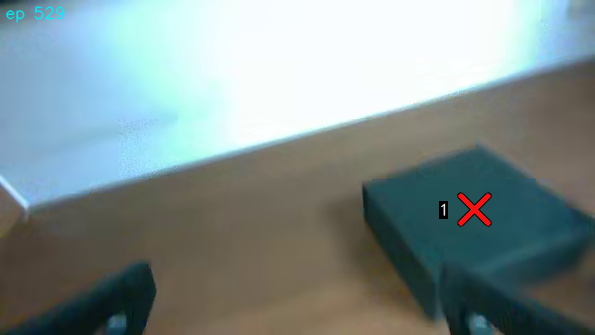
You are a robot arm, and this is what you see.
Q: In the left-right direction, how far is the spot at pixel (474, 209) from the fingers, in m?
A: right 0.219 m
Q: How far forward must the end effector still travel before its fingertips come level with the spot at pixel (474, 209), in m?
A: 0.241 m
